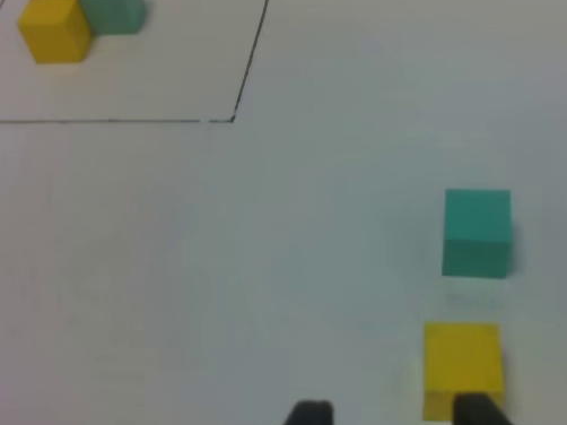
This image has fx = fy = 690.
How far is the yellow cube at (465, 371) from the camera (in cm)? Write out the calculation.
Physical size: about 4.1 cm
Opposite edges: (424, 371), (503, 371)
Size in the image = 503 - 424 = 79 px
Depth = focal length * physical size / size in the image = 690 * 4.1 / 79 = 35.8 cm
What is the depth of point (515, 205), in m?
0.469
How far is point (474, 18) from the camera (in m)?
0.603
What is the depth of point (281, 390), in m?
0.389
